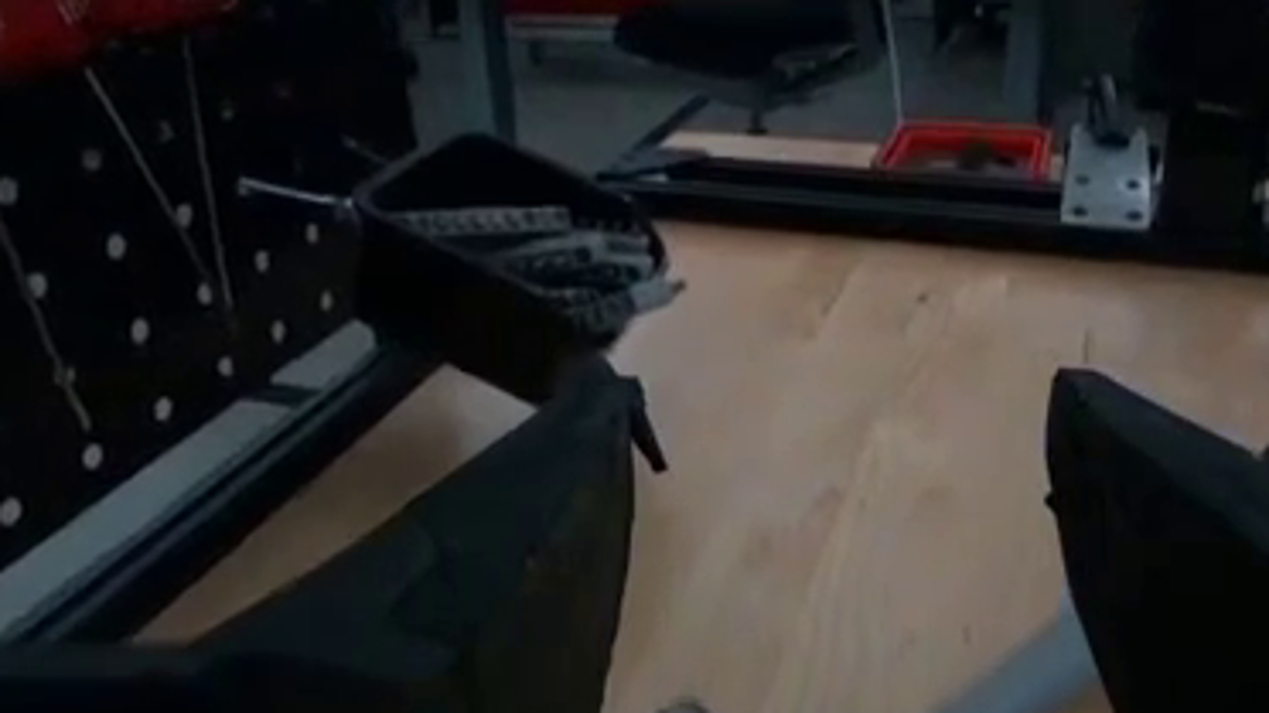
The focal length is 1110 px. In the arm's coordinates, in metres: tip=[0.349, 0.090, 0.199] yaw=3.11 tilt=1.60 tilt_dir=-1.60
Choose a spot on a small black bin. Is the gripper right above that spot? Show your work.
Small black bin: pixel (506, 250)
Going straight down, the gripper lands: below the picture
Error right in the picture ≈ -0.108 m
Error up in the picture ≈ 0.324 m
Picture right, in the arm's axes = (cos(yaw), sin(yaw)) = (cos(3.11), sin(3.11)) = (-1.000, 0.032)
Picture up, in the arm's axes = (-sin(yaw), cos(yaw)) = (-0.032, -1.000)
Move = error right × picture right + error up × picture up = -0.108 × (-1.000, 0.032) + 0.324 × (-0.032, -1.000) = (0.098, -0.327) m
New position = tip + move = (0.349, 0.090) + (0.098, -0.327) = (0.447, -0.237) m
Distance to move = √(0.098² + (-0.327)²) = 0.341 m
Lined up (within 0.02 m)? 0.341 ≥ 0.02, so no
